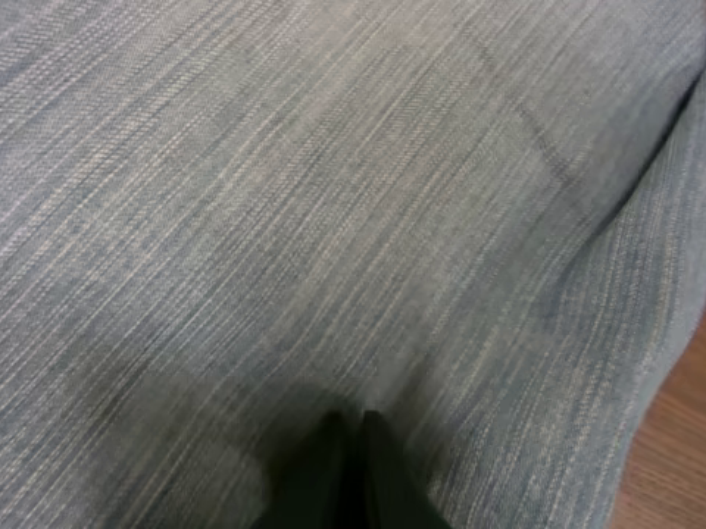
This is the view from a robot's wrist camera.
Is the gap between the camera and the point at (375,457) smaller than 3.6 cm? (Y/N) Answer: N
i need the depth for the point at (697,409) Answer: 18.3 cm
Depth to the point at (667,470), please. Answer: 17.2 cm
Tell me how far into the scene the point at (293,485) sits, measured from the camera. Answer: 6.5 cm
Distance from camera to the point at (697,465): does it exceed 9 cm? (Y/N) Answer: Y
